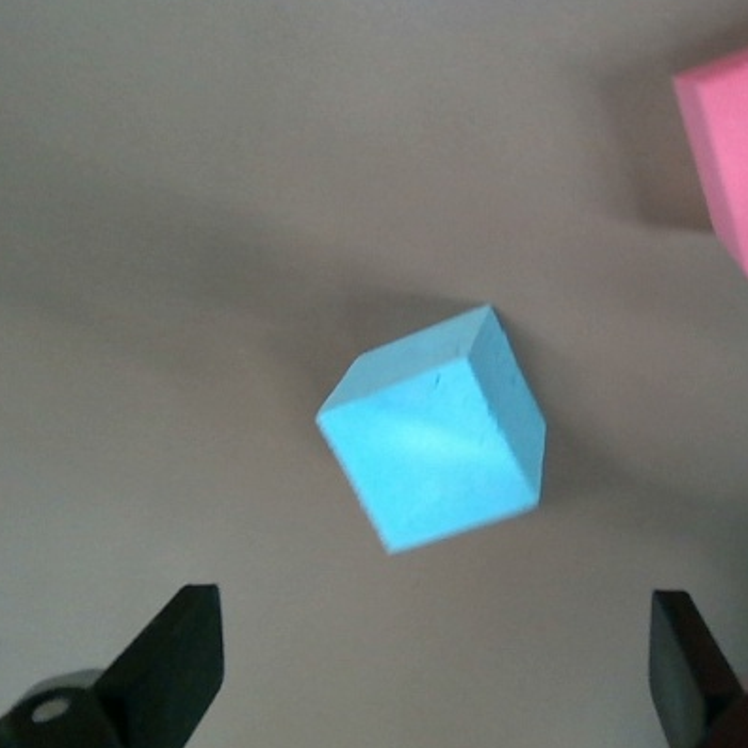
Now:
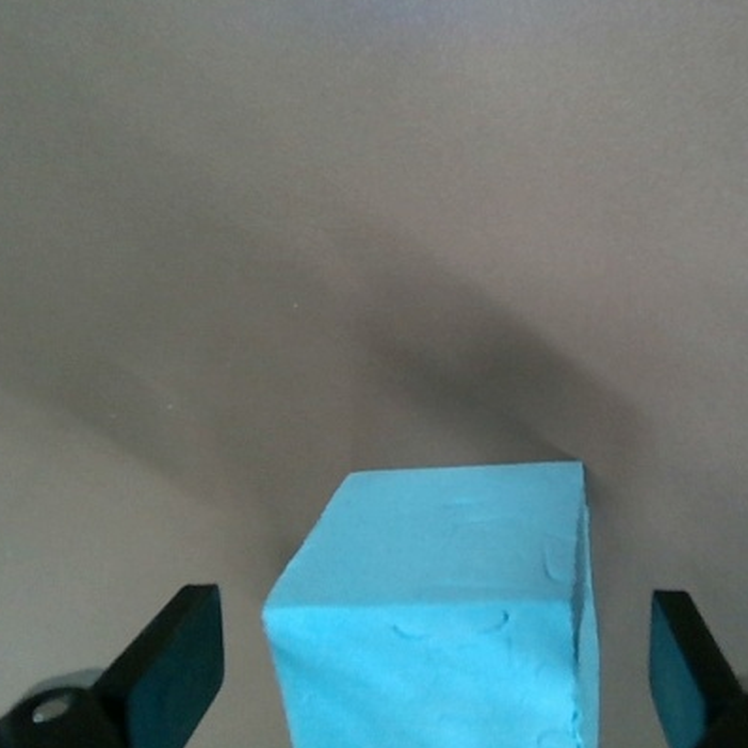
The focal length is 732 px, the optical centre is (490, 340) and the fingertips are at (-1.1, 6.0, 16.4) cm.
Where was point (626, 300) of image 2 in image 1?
[481, 198]
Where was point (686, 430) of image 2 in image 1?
[545, 264]
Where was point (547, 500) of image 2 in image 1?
[466, 327]
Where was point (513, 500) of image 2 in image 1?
[448, 333]
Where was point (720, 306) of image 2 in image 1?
[535, 183]
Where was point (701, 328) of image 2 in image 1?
[530, 200]
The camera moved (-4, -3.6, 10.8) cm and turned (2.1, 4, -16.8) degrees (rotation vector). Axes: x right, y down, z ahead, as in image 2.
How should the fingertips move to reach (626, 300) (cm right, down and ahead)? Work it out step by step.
In image 1: (481, 198)
Lens distortion: small
With the camera's turn undone = (481, 198) rotated by (-2.1, -4, 16.8) degrees = (468, 221)
Parallax in x = 468 − 626 = -158 px
Pixels from centre = 468 − 490 = -22 px
Depth = (focal length × move right − pixels from centre × move ahead) ÷ parallax = (732 × (-4) − (-22) × 10.8) ÷ (-158) = (-2928 − (-237.6)) ÷ (-158) = -2690.4 ÷ (-158) = 17.0 cm
Right of the camera = (x − centre x) × depth ÷ focal length = (626 − 490) × 17.0 ÷ 732 = 3.2 cm
Down from the camera = (y − centre y) × depth ÷ focal length = (300 − 340) × 17.0 ÷ 732 = -0.9 cm
From the fingertips = (right, down, depth) − fingertips = (3.2, -0.9, 17.0) − (-1.1, 6.0, 16.4) = (4.3, -6.9, 0.6) cm
Would closing now pinch that exact spot? no
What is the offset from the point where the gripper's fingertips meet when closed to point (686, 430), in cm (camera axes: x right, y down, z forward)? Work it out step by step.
In image 1: (545, 264)
Lens distortion: small
With the camera's turn undone = (545, 264) rotated by (-2.1, -4, 16.8) degrees = (510, 302)
Parallax in x = 510 − 686 = -176 px
Pixels from centre = 510 − 490 = 20 px
Depth = (focal length × move right − pixels from centre × move ahead) ÷ parallax = (732 × (-4) − 20 × 10.8) ÷ (-176) = (-2928 − 216) ÷ (-176) = -3144 ÷ (-176) = 17.9 cm
Right of the camera = (x − centre x) × depth ÷ focal length = (686 − 490) × 17.9 ÷ 732 = 4.8 cm
Down from the camera = (y − centre y) × depth ÷ focal length = (430 − 340) × 17.9 ÷ 732 = 2.2 cm
From the fingertips = (right, down, depth) − fingertips = (4.8, 2.2, 17.9) − (-1.1, 6.0, 16.4) = (5.9, -3.8, 1.5) cm
Would closing now pinch that exact spot? no
